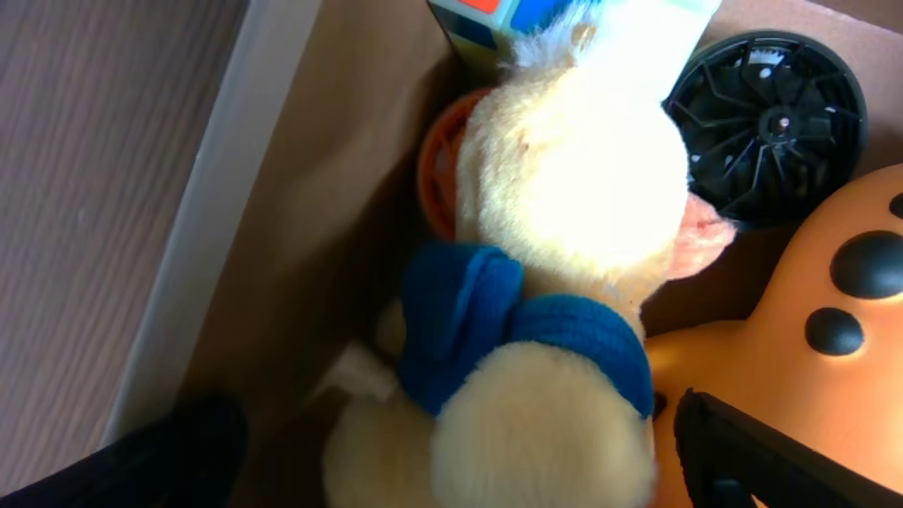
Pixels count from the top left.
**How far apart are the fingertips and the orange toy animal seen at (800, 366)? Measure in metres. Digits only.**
0.072

